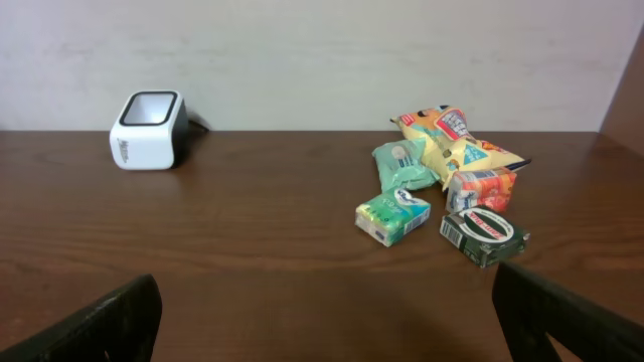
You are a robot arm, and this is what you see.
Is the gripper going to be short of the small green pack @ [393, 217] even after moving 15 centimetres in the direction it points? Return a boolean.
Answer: true
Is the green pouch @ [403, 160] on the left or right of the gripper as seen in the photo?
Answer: right
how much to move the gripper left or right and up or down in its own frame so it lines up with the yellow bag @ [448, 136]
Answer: right by 18.6 centimetres, then down by 6.9 centimetres
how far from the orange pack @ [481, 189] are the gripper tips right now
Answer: 33.3 centimetres
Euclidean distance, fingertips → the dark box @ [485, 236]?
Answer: 28.8 centimetres
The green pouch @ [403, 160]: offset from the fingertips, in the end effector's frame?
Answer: right by 11.1 centimetres, then down by 8.9 centimetres, then forward by 34.3 centimetres
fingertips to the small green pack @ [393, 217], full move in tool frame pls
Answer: right by 7.8 centimetres, then down by 10.9 centimetres, then forward by 22.7 centimetres
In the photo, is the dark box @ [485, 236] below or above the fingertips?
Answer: above
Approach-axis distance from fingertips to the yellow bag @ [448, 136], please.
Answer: 39.0 centimetres
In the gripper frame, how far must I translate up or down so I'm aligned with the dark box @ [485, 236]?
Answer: down by 11.8 centimetres
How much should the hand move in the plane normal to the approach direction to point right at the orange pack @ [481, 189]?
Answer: right by 18.3 centimetres, then down by 9.3 centimetres
